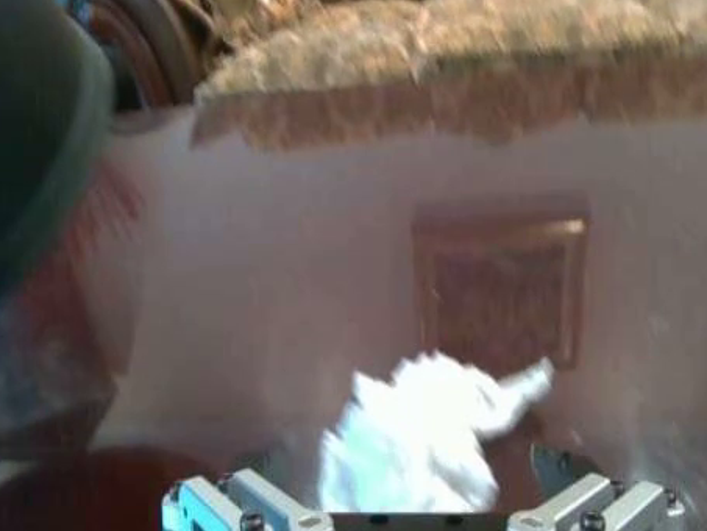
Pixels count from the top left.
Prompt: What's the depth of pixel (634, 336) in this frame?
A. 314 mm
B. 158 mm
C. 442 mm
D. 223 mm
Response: A.

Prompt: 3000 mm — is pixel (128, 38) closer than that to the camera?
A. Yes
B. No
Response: A.

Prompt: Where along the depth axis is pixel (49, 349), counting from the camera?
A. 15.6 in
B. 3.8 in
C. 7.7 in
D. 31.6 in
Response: A.

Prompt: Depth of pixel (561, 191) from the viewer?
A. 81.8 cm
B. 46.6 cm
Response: B.

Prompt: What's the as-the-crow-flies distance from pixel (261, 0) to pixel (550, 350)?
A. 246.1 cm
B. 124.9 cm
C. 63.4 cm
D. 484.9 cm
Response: B.

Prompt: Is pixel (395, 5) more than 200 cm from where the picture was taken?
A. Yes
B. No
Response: B.

